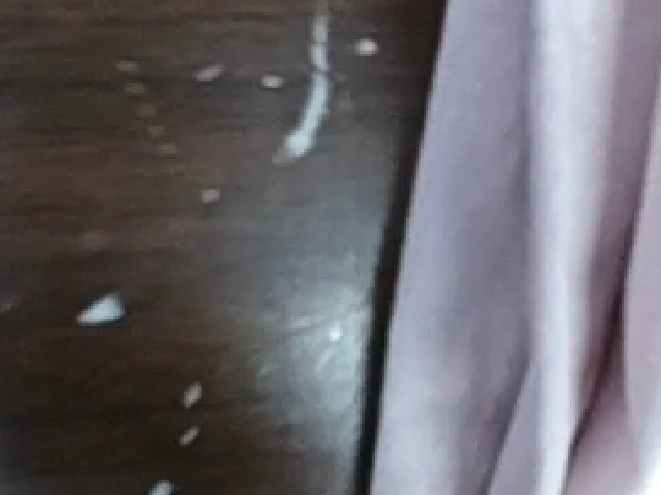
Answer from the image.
Question: Range to the spot at pixel (x=69, y=189)?
Options: 151 mm | 84 mm
Answer: 84 mm

Question: Range to the spot at pixel (x=224, y=204)?
Options: 88 mm | 45 mm | 23 mm | 12 mm
Answer: 88 mm

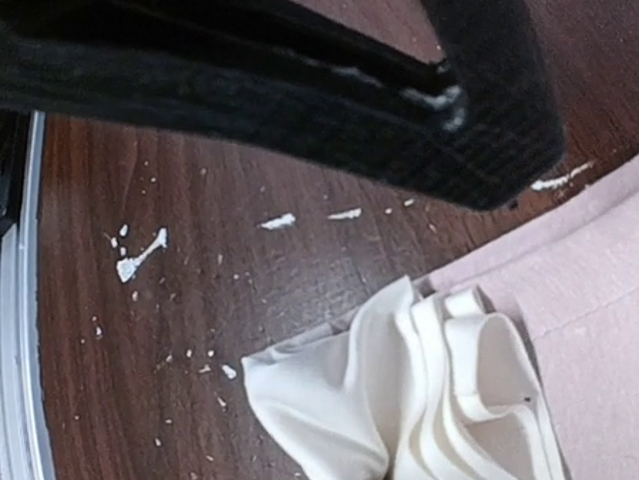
Question: Range to the spot at pixel (x=584, y=106)?
Options: 99 mm | 598 mm | 180 mm | 328 mm
Answer: 99 mm

Question: Range to the spot at pixel (x=356, y=265)?
Options: 74 mm | 123 mm | 27 mm | 44 mm
Answer: 123 mm

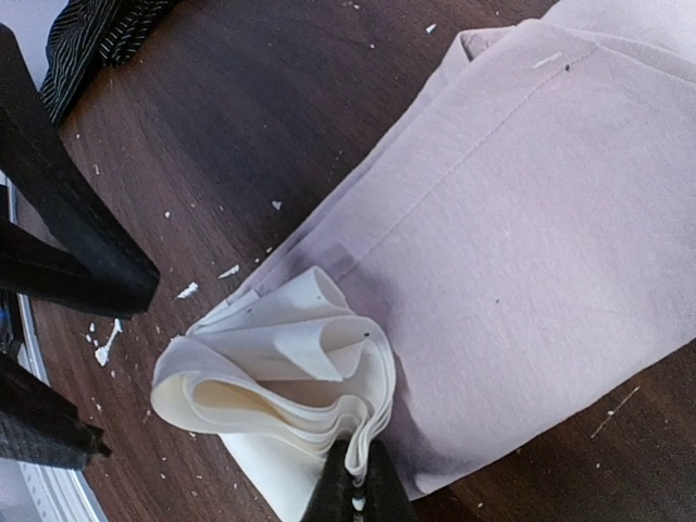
Question: Range to the spot at pixel (x=613, y=427)?
Options: 73 mm | 38 mm
Answer: 73 mm

Question: Range to the spot at pixel (x=609, y=196)?
Options: 36 mm | 73 mm
Answer: 73 mm

